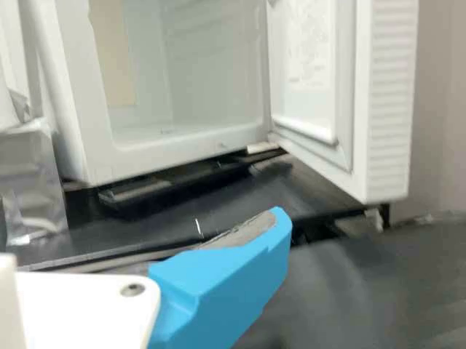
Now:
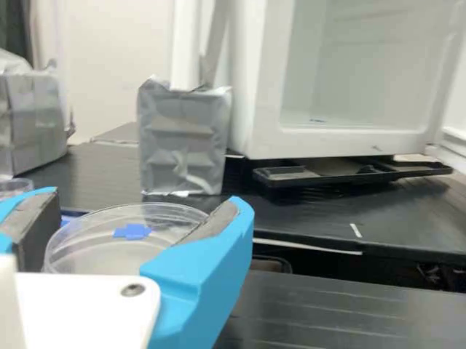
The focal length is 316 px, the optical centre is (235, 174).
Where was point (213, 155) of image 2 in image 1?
[47, 191]
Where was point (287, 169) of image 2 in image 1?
[139, 184]
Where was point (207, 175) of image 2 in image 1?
[46, 213]
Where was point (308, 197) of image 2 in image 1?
[163, 206]
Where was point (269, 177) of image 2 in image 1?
[113, 198]
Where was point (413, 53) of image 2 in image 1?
[237, 56]
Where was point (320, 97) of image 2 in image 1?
[178, 107]
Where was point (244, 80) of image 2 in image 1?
[64, 108]
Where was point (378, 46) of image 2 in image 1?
[210, 54]
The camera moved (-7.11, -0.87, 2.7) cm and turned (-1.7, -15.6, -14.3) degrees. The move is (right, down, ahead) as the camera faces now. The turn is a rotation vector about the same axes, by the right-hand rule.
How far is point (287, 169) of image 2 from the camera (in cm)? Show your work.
In image 1: (139, 184)
Lens distortion: small
Corrected for the turn = (139, 184) rotated by (1.7, 15.6, 14.3) degrees = (229, 162)
Shift in x = 229 - 287 = -58 px
Pixels from centre = 229 - 235 = -6 px
Depth = (focal length * move right - pixels from centre * move ahead) / shift = (316 * (-7.11) - (-6) * 2.7) / (-58) = (-2246.76 - (-16.2)) / (-58) = -2230.56 / (-58) = 38.5 cm
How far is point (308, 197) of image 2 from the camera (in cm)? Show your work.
In image 1: (163, 206)
Lens distortion: small
Corrected for the turn = (163, 206) rotated by (1.7, 15.6, 14.3) degrees = (245, 188)
Shift in x = 245 - 308 = -63 px
Pixels from centre = 245 - 235 = 10 px
Depth = (focal length * move right - pixels from centre * move ahead) / shift = (316 * (-7.11) - 10 * 2.7) / (-63) = (-2246.76 - 27) / (-63) = -2273.76 / (-63) = 36.1 cm
